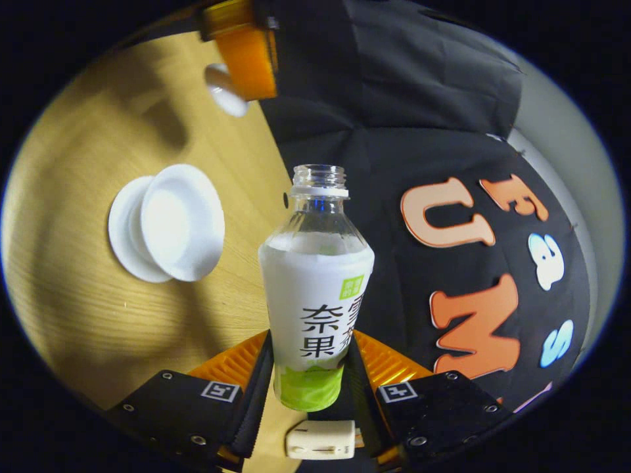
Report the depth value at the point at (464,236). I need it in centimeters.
approx. 48.2 centimetres
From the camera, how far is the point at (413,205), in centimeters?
approx. 57.0 centimetres
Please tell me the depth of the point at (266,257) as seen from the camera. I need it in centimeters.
approx. 9.2 centimetres
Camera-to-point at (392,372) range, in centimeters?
approx. 7.9 centimetres
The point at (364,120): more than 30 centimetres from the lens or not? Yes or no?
yes
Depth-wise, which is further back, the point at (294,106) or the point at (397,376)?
the point at (294,106)
